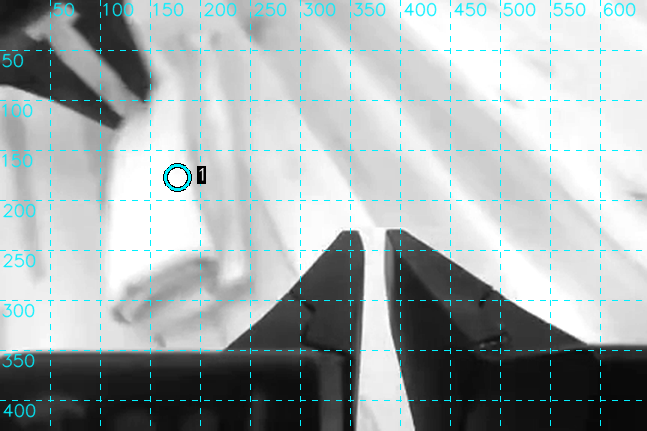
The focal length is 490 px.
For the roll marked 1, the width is 0.077 metres.
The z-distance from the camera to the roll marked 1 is 0.264 metres.
